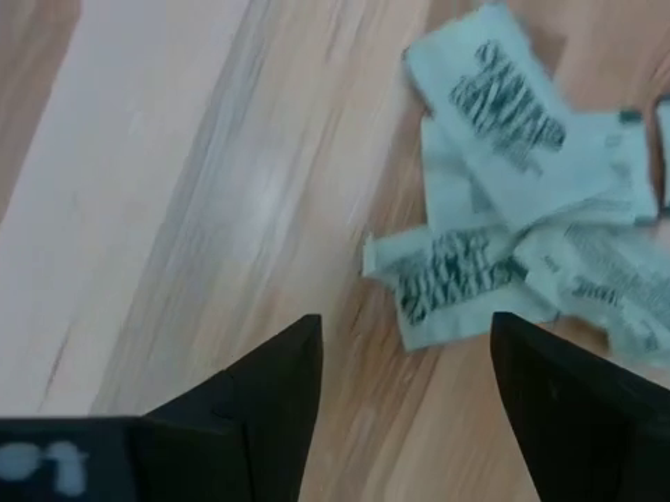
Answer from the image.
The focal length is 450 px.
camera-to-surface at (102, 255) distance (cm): 12.8
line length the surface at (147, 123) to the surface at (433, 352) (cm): 9.9
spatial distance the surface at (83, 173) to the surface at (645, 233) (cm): 15.3
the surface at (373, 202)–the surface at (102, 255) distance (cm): 7.5
